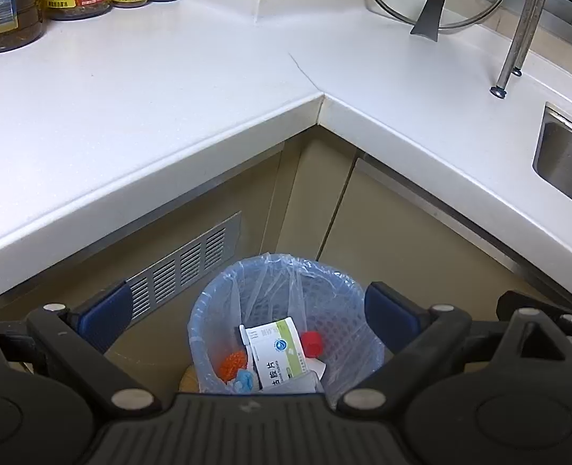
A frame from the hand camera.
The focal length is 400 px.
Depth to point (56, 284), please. 28 cm
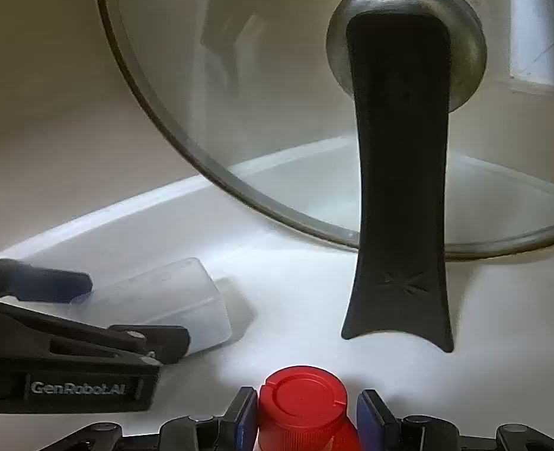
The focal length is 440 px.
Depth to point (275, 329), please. 24 cm
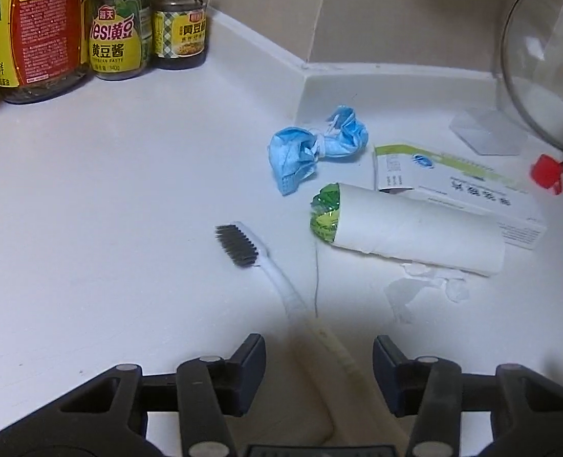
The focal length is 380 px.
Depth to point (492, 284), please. 22 cm
